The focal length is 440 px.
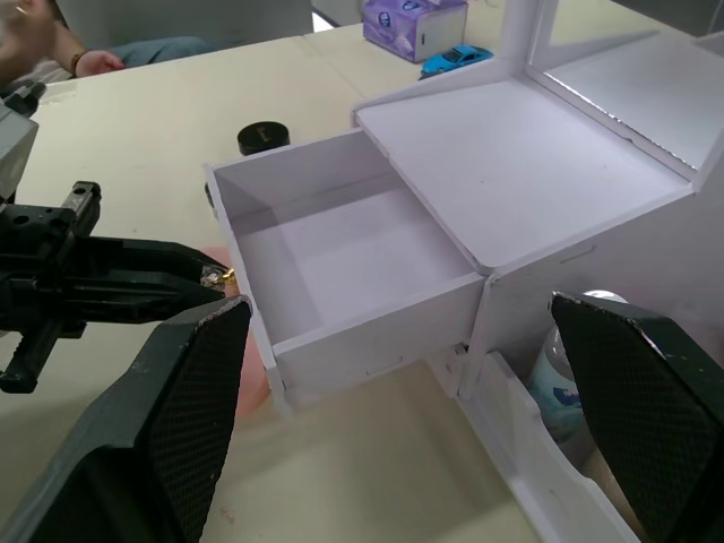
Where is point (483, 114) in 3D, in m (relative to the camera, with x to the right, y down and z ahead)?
(0.076, -0.095, 0.279)

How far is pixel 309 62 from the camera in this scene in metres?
0.629

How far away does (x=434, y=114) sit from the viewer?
28.1 cm

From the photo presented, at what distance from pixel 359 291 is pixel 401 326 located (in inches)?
2.20

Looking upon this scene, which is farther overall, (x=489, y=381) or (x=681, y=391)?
(x=489, y=381)

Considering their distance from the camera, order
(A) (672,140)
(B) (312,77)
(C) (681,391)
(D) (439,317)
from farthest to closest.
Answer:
(B) (312,77), (A) (672,140), (D) (439,317), (C) (681,391)

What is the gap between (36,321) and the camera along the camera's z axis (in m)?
0.196

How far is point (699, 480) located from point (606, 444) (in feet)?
0.071

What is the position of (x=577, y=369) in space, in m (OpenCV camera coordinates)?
(0.045, 0.022, 0.093)

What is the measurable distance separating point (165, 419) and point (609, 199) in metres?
0.219

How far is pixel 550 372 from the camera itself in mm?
204

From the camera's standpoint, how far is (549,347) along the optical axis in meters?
0.205

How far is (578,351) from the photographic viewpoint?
0.092 meters

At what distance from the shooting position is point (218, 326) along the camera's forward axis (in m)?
0.082

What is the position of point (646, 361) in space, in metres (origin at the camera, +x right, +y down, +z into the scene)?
(0.045, 0.015, 0.070)

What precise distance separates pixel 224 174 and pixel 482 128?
157 millimetres

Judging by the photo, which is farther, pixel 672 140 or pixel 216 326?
pixel 672 140

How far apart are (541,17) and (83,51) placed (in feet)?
3.260

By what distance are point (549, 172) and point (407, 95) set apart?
0.365 ft

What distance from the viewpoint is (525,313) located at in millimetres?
212

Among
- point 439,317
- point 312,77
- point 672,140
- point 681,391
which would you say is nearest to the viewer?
point 681,391

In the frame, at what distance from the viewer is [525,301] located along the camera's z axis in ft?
0.669

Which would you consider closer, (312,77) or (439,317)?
(439,317)
